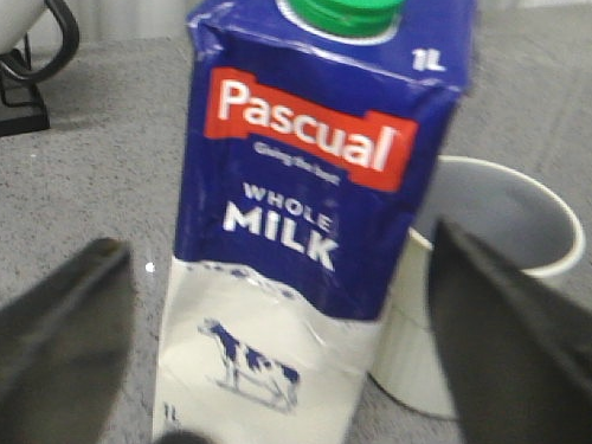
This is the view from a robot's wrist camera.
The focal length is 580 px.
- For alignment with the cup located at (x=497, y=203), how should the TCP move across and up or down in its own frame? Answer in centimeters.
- You'd move 11.0 cm to the right and 5.7 cm down.
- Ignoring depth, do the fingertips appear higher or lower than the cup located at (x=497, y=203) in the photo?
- In the photo, the fingertips appear lower than the cup located at (x=497, y=203).
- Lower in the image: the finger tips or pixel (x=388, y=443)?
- In the image, pixel (x=388, y=443) appears lower than the finger tips.
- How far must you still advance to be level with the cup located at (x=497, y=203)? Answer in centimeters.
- That'd be 15.9 cm.
